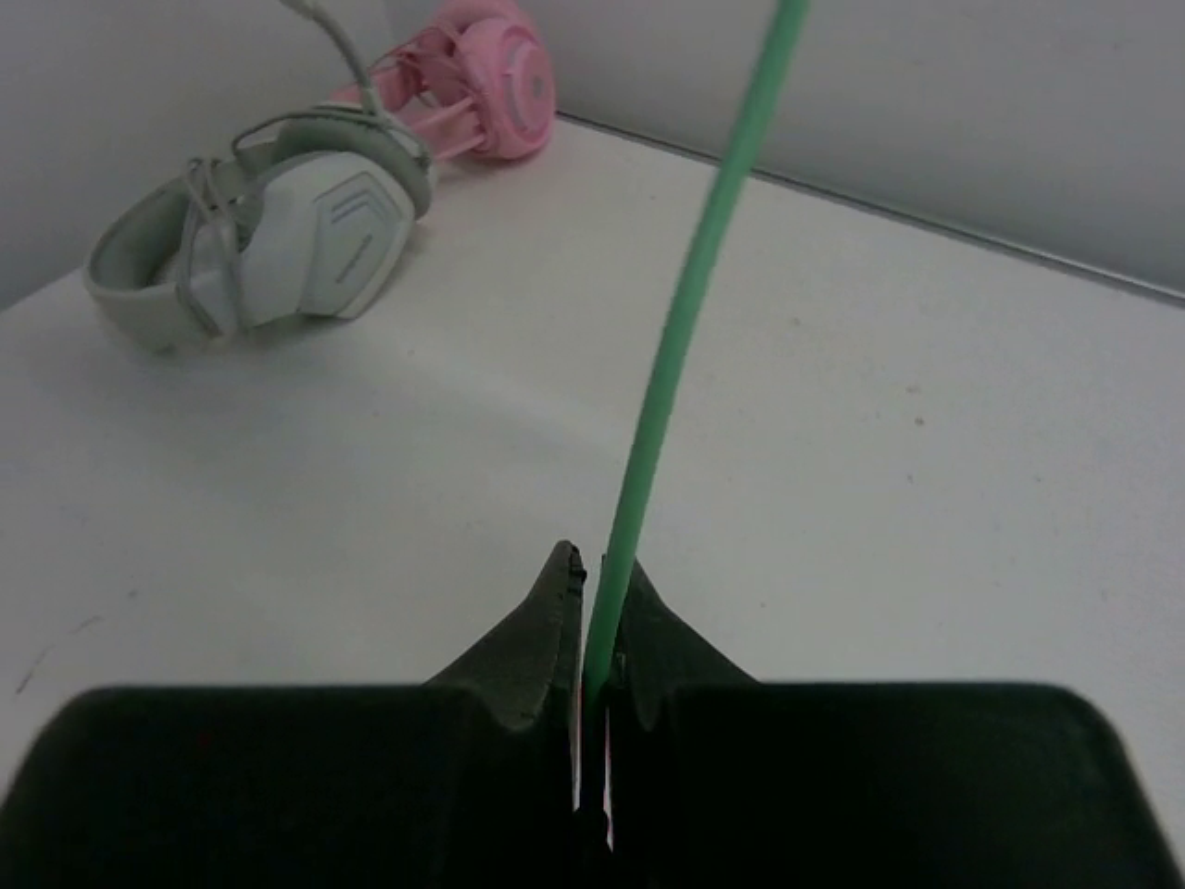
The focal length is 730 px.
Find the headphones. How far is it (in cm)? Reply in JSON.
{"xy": [293, 226], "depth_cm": 42.8}
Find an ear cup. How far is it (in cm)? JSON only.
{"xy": [319, 134], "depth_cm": 47.9}
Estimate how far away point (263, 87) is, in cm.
70.7
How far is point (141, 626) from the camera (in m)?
0.345
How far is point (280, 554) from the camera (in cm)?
37.2
